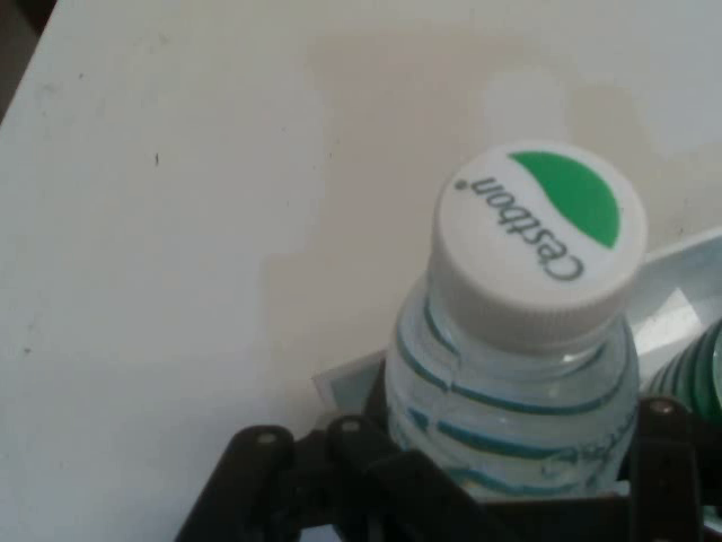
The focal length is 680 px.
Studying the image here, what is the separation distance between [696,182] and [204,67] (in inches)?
9.85

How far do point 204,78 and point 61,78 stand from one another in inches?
3.05

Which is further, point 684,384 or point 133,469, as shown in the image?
point 133,469

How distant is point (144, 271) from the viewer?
1.036ft

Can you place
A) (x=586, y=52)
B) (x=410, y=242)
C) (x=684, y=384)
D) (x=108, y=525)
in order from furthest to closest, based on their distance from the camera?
(x=586, y=52) → (x=410, y=242) → (x=108, y=525) → (x=684, y=384)

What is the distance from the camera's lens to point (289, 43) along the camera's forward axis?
36.6 cm

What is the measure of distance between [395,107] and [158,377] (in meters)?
0.172

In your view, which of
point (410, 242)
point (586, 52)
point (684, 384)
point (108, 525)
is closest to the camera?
point (684, 384)

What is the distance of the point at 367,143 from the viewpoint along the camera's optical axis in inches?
13.23

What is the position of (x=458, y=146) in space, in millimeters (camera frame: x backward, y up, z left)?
(-331, 60, -47)

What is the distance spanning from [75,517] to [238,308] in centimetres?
10.5

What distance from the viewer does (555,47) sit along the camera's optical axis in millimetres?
351

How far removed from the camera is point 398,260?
0.309 meters

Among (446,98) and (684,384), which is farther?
(446,98)

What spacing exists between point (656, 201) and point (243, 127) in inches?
7.89

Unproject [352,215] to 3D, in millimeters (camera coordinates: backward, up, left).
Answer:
(-320, 26, 4)

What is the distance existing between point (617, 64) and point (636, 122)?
1.39 inches

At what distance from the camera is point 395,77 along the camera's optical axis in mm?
351

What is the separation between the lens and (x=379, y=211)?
0.320 meters

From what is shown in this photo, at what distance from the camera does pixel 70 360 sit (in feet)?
0.986

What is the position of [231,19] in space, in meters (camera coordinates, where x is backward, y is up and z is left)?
(-0.375, 0.137, 0.071)

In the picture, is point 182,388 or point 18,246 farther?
point 18,246

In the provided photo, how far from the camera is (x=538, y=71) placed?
13.61 inches
